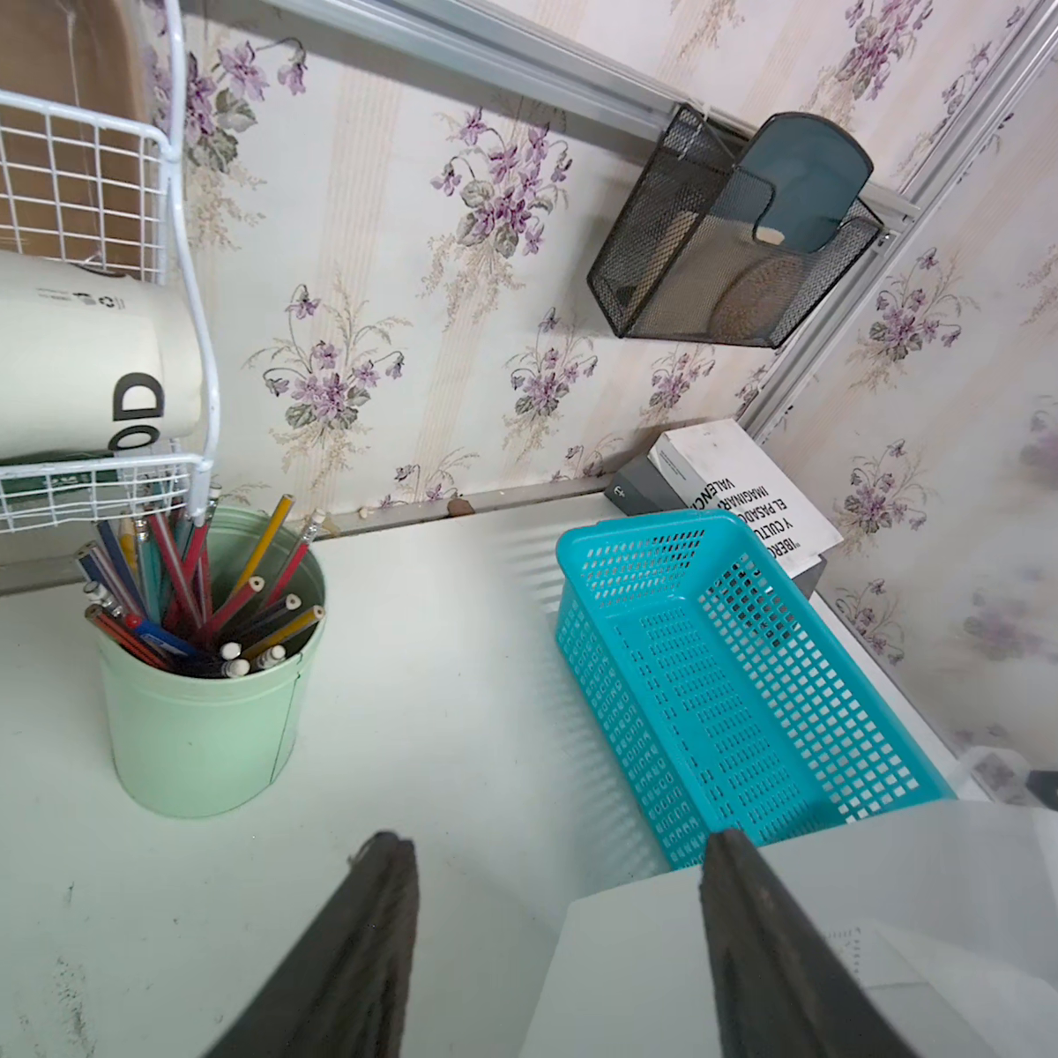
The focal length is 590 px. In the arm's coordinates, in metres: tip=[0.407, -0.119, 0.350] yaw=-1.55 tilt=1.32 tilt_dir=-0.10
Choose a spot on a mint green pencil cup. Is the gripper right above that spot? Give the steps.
Mint green pencil cup: pixel (202, 736)
Spot straight below the gripper: below the image
Error right in the image ~ -0.091 m
Error up in the image ~ 0.115 m
Image right, in the arm's axes = (cos(yaw), sin(yaw)) = (cos(-1.55), sin(-1.55)) = (0.021, -1.000)
Image up, in the arm's axes = (-sin(yaw), cos(yaw)) = (1.000, 0.021)
Move = error right * image right + error up * image up = -0.091 * (0.021, -1.000) + 0.115 * (1.000, 0.021) = (0.113, 0.093) m
Goal = tip + move = (0.407, -0.119) + (0.113, 0.093) = (0.520, -0.026) m
Distance to move = sqrt(0.113**2 + 0.093**2) = 0.146 m
Lined up (within 0.02 m)? 0.146 >= 0.02, so no
